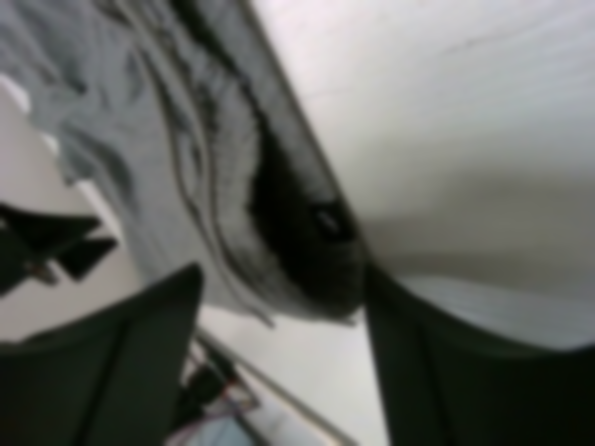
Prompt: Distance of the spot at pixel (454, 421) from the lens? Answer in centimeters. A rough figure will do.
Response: 6 centimetres

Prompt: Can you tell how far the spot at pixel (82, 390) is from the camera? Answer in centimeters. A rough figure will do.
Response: 6 centimetres

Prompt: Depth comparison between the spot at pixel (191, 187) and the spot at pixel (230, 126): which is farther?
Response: the spot at pixel (191, 187)

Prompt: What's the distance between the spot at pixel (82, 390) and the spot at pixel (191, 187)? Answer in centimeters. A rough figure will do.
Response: 12 centimetres

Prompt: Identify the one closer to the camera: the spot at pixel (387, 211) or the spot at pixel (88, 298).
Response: the spot at pixel (387, 211)

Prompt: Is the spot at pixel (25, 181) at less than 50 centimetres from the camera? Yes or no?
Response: no

